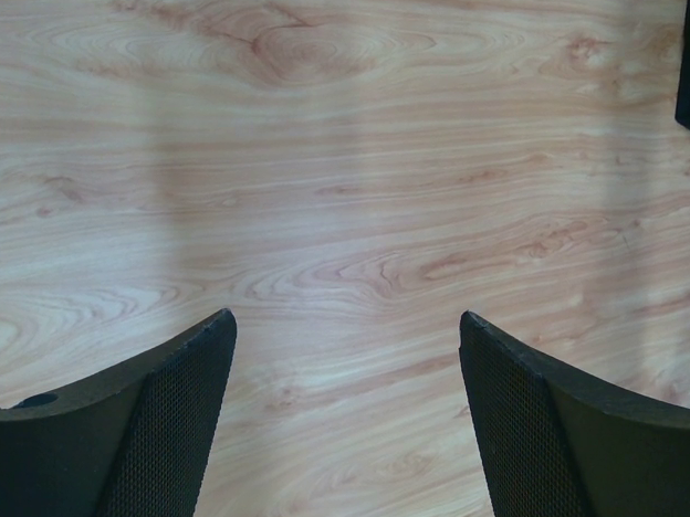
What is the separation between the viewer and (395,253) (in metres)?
0.378

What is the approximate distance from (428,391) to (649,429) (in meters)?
0.385

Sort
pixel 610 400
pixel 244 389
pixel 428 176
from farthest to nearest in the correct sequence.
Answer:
pixel 428 176 → pixel 244 389 → pixel 610 400

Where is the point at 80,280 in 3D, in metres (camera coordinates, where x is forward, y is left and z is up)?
(0.290, 0.179, -0.015)

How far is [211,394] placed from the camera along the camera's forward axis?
12.2cm

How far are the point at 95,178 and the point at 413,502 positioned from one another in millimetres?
416

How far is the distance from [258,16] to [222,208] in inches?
5.39

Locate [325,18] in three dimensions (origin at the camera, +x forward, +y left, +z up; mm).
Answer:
(318, 14, 178)

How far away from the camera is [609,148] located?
451 millimetres

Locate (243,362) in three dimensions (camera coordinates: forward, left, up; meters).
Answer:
(0.345, 0.081, -0.084)

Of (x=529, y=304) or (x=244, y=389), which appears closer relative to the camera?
(x=244, y=389)

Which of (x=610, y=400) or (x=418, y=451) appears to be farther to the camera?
(x=418, y=451)

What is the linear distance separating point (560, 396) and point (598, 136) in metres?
0.454

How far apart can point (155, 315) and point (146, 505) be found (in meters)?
0.250

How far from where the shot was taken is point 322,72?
32.5cm

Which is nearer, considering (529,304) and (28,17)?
(28,17)

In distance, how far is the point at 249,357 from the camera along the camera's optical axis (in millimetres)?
345

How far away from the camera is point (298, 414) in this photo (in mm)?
371

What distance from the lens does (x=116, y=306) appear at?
0.302 meters

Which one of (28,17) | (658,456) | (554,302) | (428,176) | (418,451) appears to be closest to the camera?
(658,456)

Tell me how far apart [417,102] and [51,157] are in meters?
0.269

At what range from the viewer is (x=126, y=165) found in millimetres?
288

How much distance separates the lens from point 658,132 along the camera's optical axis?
0.474 meters
